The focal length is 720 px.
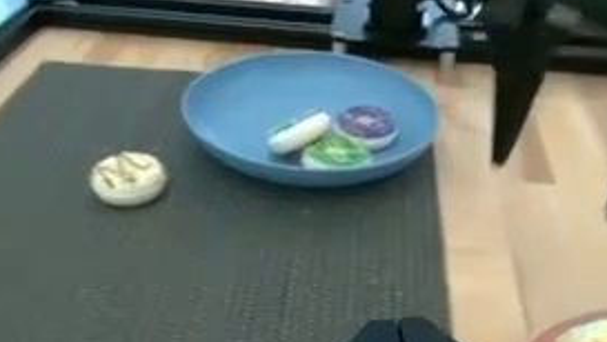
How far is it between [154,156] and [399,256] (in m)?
0.211

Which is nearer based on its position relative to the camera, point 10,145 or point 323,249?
point 323,249

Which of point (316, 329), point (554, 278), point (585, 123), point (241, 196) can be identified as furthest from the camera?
point (585, 123)

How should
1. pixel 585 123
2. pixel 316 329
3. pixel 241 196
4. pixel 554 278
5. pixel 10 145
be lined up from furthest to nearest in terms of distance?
pixel 585 123, pixel 10 145, pixel 241 196, pixel 554 278, pixel 316 329

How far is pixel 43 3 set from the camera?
2.621 feet

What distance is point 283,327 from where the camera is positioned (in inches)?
15.81

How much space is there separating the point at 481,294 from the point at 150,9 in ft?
1.725

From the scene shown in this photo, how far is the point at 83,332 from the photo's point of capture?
1.291 feet

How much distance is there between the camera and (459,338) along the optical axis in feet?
1.307

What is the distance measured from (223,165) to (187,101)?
6.6cm

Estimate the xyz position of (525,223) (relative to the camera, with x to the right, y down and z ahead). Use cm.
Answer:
(15.8, 3.7, 50.3)

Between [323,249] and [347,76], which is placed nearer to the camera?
[323,249]

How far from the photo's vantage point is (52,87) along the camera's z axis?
0.659 metres

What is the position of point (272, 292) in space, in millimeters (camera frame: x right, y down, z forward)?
(-18, 73, 428)

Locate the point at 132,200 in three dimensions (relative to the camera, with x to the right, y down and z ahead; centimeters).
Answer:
(-11.5, 2.1, 49.4)

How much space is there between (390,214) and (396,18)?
29.3 centimetres

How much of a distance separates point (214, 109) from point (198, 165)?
0.071 m

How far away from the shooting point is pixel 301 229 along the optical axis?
0.485m

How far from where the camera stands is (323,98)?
64.5 cm

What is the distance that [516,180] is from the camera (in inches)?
21.68

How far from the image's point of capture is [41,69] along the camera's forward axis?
69.1cm

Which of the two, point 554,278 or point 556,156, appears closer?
point 554,278

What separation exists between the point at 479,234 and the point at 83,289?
259 mm
